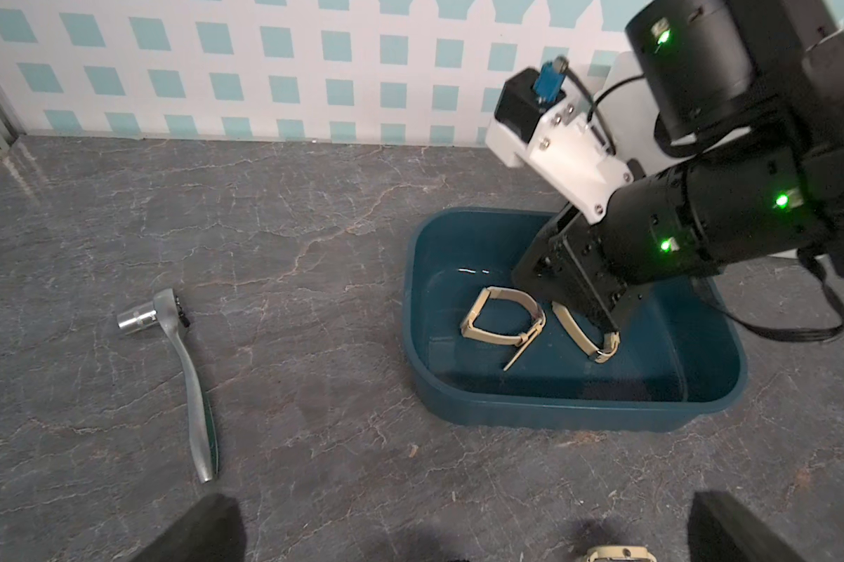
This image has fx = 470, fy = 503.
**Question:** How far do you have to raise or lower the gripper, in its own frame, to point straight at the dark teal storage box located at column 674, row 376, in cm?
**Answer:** The gripper's vertical error to the dark teal storage box located at column 674, row 376, expressed in its own frame, is 17.3 centimeters down.

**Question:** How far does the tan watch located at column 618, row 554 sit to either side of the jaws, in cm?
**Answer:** For the tan watch located at column 618, row 554: 9.3 centimeters to the right.

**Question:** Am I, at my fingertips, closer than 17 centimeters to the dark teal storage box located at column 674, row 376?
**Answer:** nope

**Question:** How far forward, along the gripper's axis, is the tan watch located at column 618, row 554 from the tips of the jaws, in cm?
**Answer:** Close to 11.0 centimeters.

